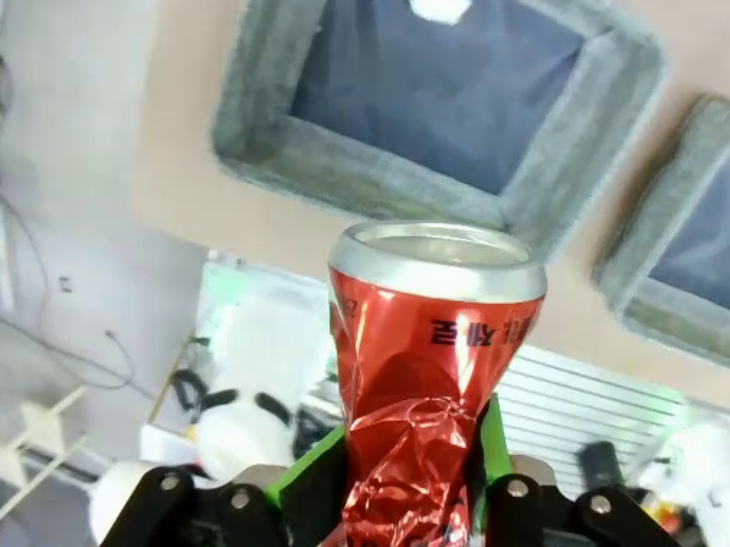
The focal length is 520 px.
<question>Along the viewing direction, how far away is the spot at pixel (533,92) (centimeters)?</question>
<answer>40.2 centimeters</answer>
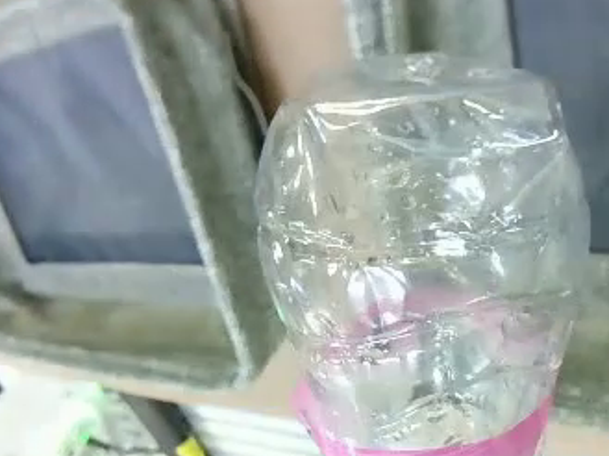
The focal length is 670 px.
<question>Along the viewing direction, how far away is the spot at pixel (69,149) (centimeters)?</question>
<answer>41.9 centimeters</answer>
